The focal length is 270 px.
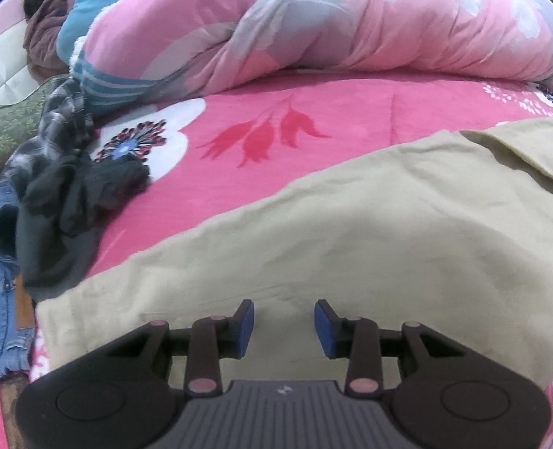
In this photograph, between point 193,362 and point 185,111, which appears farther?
point 185,111

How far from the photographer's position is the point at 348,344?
94mm

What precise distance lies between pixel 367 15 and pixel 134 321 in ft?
1.577

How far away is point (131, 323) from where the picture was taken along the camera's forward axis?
6.35 inches

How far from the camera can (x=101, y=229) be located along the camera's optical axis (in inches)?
10.66

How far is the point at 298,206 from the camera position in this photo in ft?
0.738

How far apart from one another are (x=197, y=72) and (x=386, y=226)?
400 millimetres

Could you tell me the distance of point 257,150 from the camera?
0.320m

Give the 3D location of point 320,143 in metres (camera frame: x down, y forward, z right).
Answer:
(-0.097, 0.313, 0.051)

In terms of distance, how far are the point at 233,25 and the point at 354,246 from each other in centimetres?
38.6

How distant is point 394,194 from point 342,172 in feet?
0.173

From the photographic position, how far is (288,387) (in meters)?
0.059

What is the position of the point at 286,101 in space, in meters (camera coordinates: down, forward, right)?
(-0.185, 0.386, 0.014)

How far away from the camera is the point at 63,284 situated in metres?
0.210

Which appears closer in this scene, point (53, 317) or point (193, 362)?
point (193, 362)

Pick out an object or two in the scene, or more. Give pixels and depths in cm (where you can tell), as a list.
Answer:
- rolled pink duvet (355, 35): 34.3 cm
- pink floral bedspread (318, 112): 35.6 cm
- plaid shirt (58, 119)
- dark garment (72, 200): 23.5 cm

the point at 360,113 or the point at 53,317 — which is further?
the point at 360,113

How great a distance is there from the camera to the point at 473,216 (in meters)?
0.193
